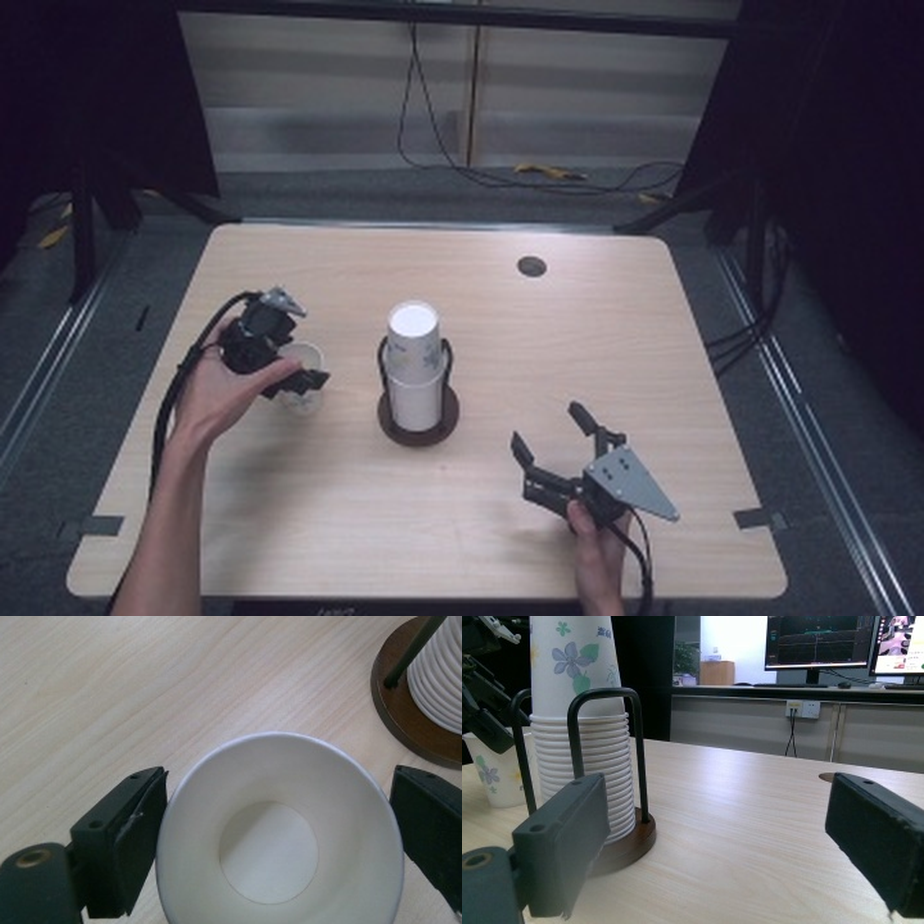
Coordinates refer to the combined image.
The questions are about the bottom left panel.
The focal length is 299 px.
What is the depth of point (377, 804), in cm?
8.8
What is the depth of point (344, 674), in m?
0.19
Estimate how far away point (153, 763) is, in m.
0.18
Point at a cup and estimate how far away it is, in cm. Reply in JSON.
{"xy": [275, 831], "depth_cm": 16.2}
